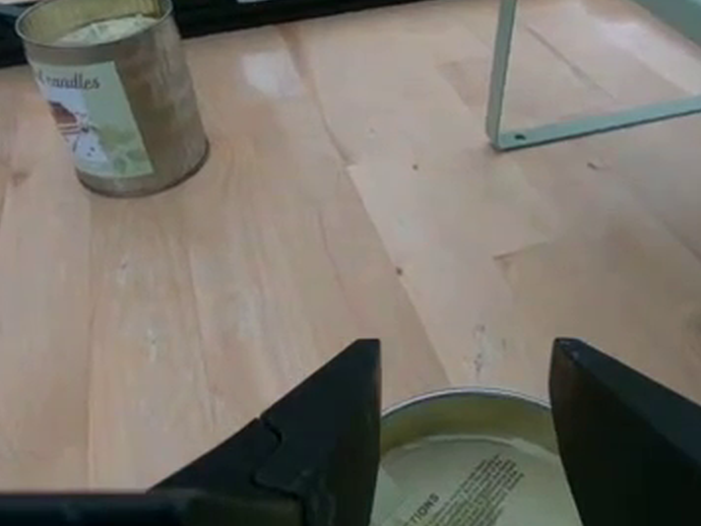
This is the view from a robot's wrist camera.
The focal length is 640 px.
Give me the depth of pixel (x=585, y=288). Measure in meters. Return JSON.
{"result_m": 0.283}
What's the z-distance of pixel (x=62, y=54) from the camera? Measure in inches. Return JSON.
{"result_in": 11.9}
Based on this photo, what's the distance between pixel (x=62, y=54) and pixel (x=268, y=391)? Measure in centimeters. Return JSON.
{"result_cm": 18.4}
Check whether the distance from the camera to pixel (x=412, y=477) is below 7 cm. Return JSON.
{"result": false}
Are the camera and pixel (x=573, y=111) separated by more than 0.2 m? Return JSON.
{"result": true}
